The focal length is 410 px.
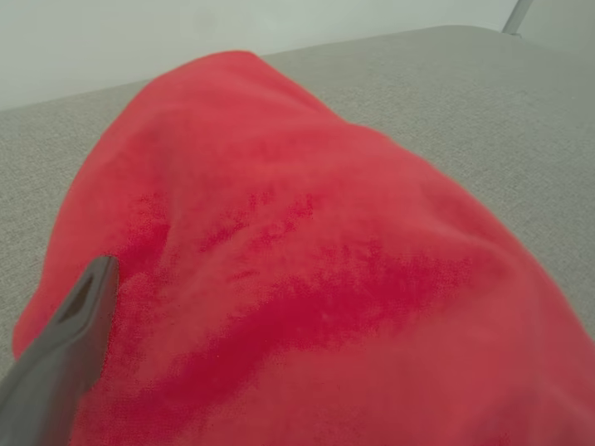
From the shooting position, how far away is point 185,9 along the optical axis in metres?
0.401

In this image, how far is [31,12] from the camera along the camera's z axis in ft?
1.025

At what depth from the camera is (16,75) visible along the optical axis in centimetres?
33.0

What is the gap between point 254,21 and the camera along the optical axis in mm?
464

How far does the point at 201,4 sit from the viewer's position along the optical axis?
409mm

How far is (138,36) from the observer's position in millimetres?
385

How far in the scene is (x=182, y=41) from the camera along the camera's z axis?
0.419 metres

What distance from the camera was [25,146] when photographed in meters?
0.201
